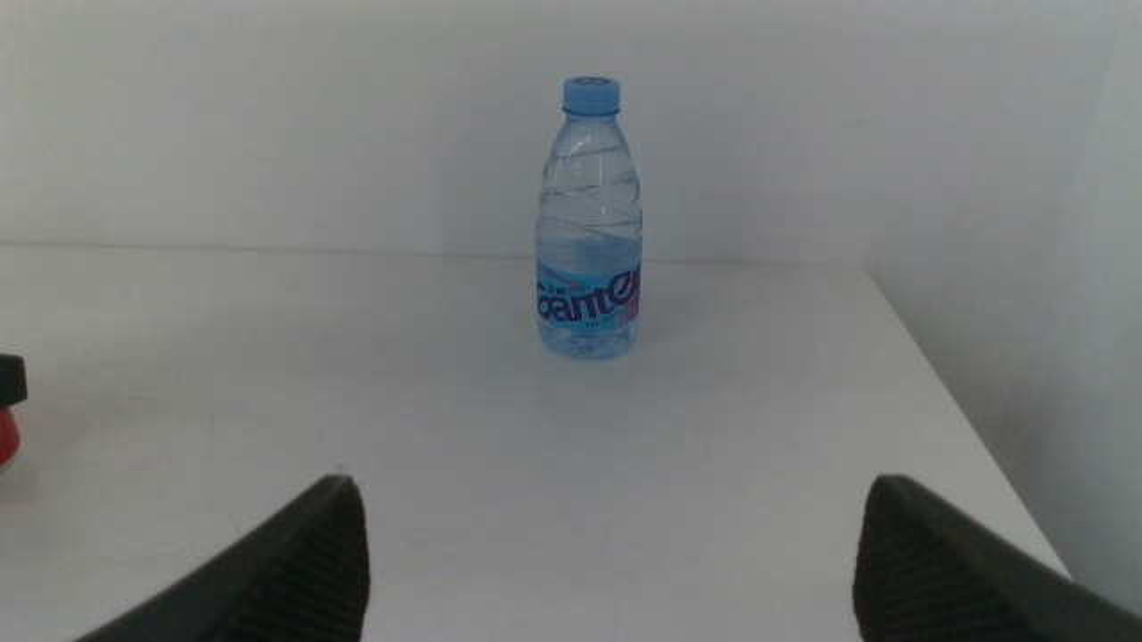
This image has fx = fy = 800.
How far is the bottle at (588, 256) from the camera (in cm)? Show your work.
Actual span ~ 16.9 cm
Opposite edges: (588, 77), (588, 357)
Apparent span = 357 - 77 = 280 px
Depth = focal length * actual span / apparent span = 800 * 16.9 / 280 = 48.3 cm
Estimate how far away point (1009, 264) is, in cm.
64.2
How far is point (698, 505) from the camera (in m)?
0.39
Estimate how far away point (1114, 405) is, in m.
0.54
